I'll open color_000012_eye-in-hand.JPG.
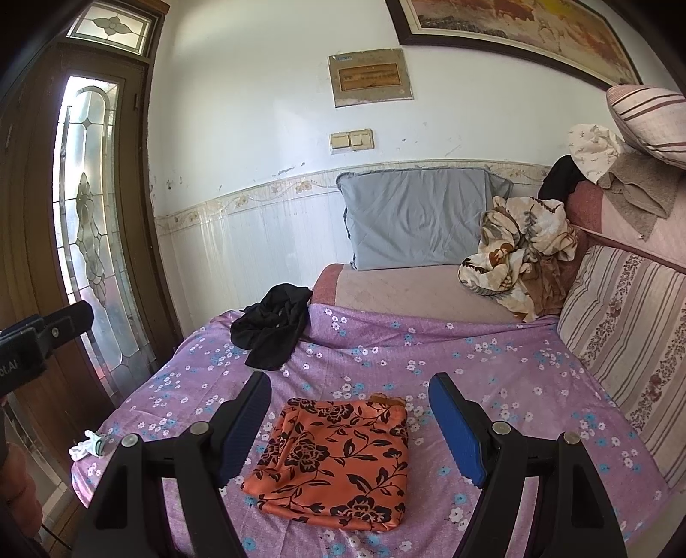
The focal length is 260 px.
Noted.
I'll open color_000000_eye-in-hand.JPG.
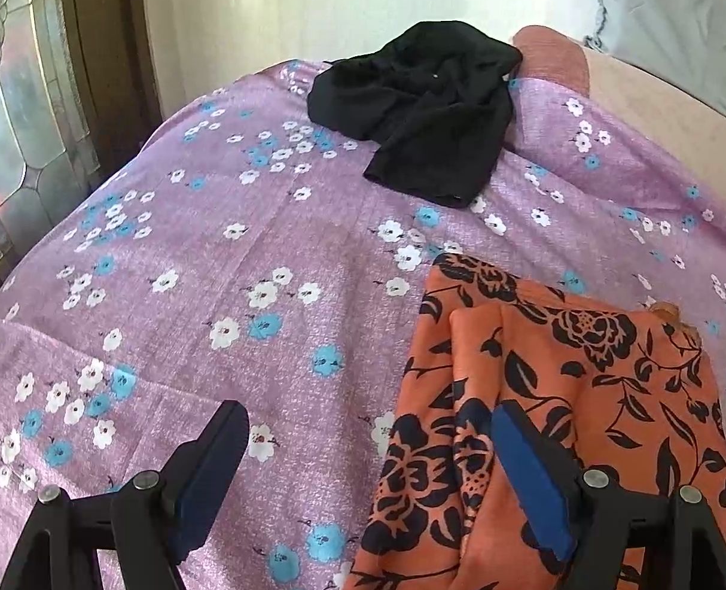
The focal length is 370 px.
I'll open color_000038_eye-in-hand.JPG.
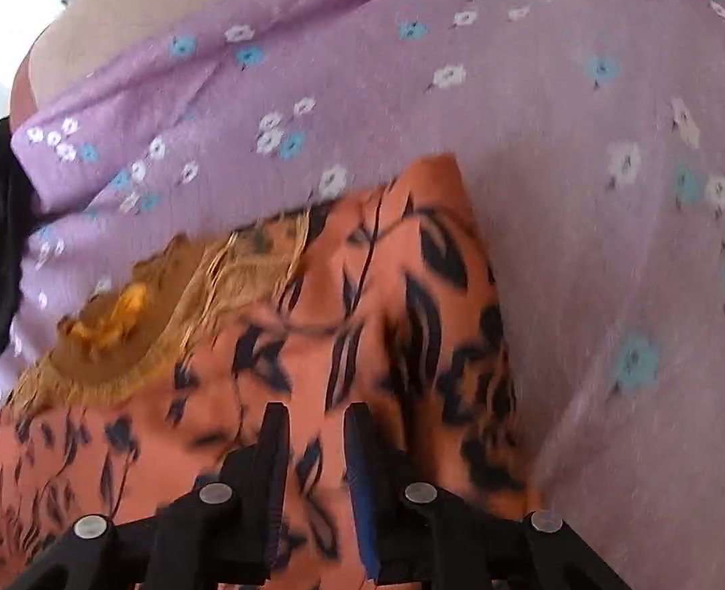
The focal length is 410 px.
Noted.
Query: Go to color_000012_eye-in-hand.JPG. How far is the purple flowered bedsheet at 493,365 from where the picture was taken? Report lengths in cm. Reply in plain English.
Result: Close to 60.8 cm.
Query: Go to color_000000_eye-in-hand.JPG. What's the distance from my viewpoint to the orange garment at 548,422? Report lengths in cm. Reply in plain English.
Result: 15.5 cm from the camera.
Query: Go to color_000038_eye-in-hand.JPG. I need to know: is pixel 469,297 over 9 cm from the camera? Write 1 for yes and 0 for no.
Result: 1
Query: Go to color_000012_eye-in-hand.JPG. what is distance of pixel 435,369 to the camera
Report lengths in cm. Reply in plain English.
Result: It's roughly 65.0 cm from the lens.
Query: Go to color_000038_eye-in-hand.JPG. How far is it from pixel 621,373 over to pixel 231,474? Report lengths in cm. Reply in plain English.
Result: Roughly 12.8 cm in a straight line.
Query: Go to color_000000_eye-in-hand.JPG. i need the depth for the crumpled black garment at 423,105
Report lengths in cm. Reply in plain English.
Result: Depth: 37.1 cm.
